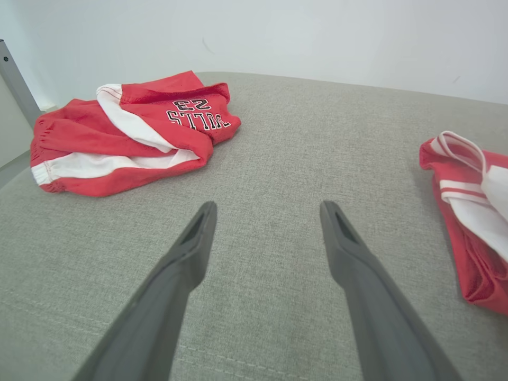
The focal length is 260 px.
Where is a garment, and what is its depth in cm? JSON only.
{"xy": [462, 253], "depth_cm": 17.6}
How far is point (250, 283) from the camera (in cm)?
17.9
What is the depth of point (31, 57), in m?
0.718
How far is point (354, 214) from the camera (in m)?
0.207
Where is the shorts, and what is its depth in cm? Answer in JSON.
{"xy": [138, 127], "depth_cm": 23.2}
